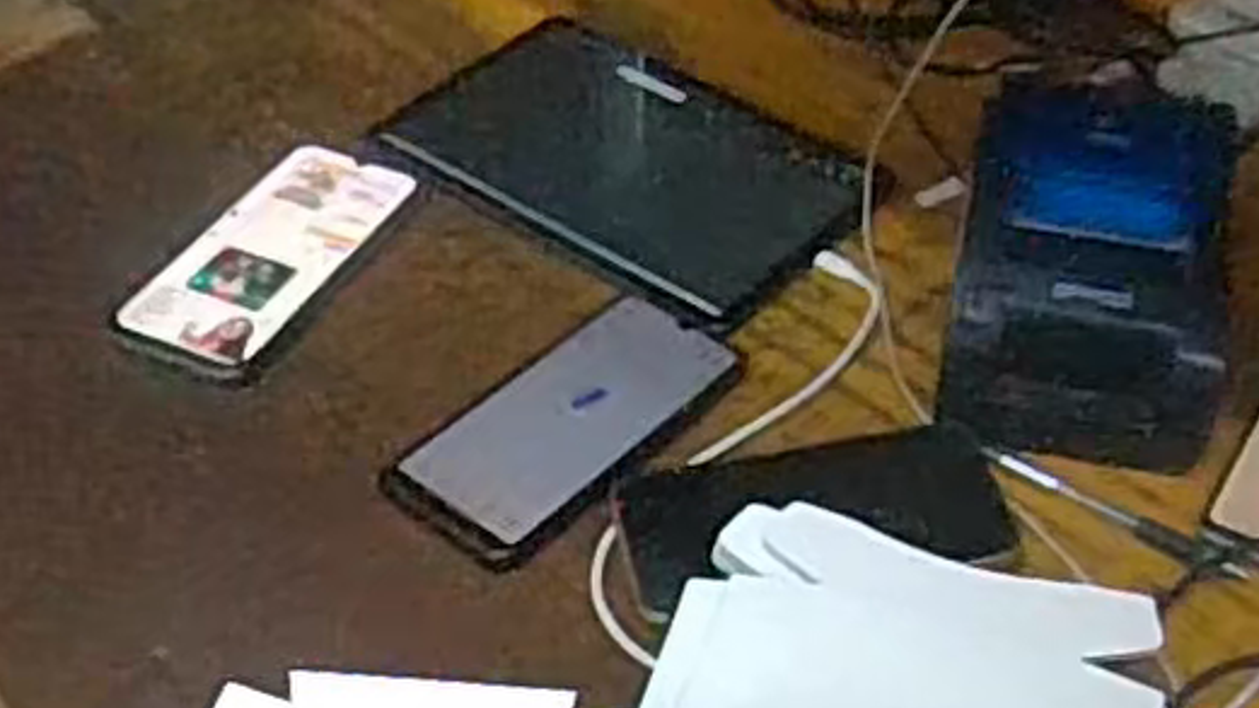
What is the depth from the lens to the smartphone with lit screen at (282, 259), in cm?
78.0
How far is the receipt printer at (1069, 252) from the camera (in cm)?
75.0
